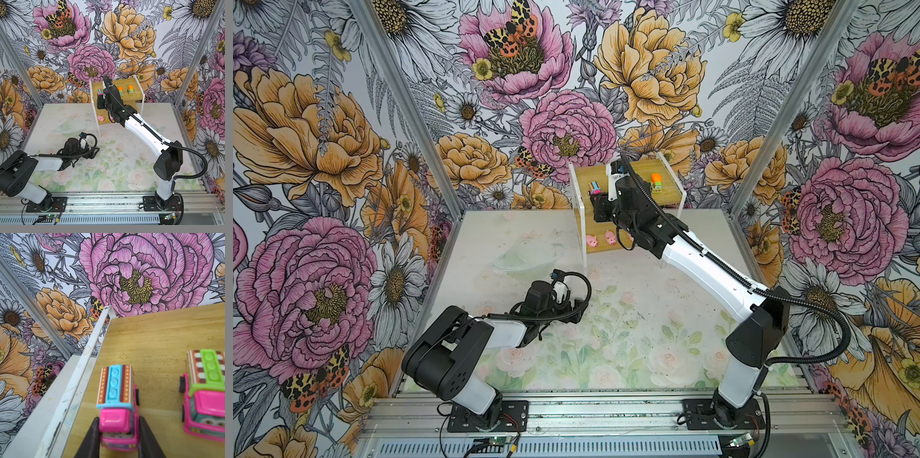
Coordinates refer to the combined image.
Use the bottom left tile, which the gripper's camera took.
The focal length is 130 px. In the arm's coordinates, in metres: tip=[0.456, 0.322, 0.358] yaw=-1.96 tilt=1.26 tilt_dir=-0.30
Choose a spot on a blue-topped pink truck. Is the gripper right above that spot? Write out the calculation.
Blue-topped pink truck: pixel (114, 388)
Going straight down, the gripper lands at: (118, 424)
Error right in the picture ≈ 0.004 m
Error up in the picture ≈ 0.014 m
Picture right, in the arm's axes = (cos(yaw), sin(yaw)) = (cos(-1.96), sin(-1.96)) = (-0.379, -0.925)
Picture up, in the arm's axes = (-sin(yaw), cos(yaw)) = (0.925, -0.379)
Move = error right × picture right + error up × picture up = 0.004 × (-0.379, -0.925) + 0.014 × (0.925, -0.379) = (0.011, -0.009) m
Target = tip + move = (0.456, 0.322) + (0.011, -0.009) = (0.467, 0.313) m
Length of the move = √(0.011² + (-0.009)²) = 0.014 m
Lined up (within 0.02 m)? 0.014 < 0.02, so yes
